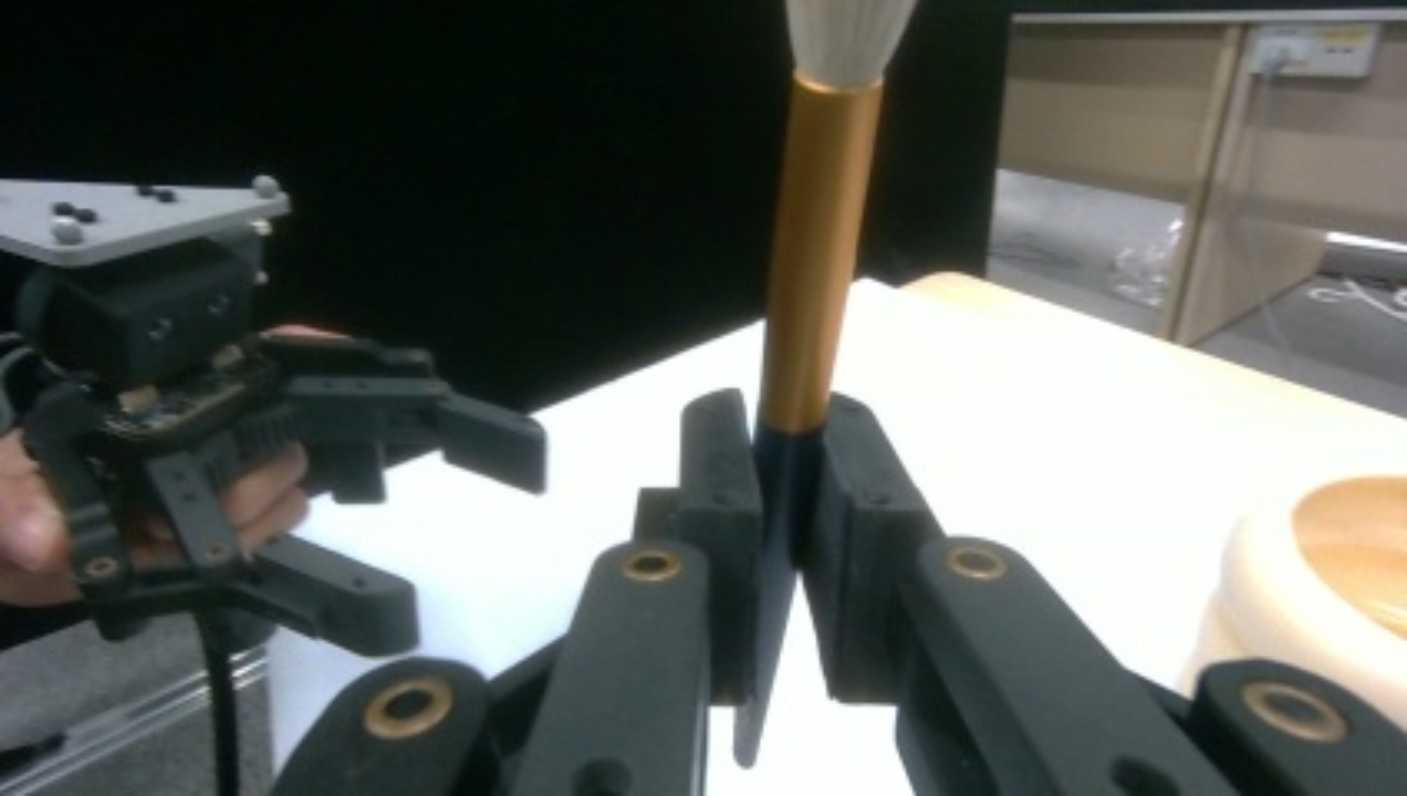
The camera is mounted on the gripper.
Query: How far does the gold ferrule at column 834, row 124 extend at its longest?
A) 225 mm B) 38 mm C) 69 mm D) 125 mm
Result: B)
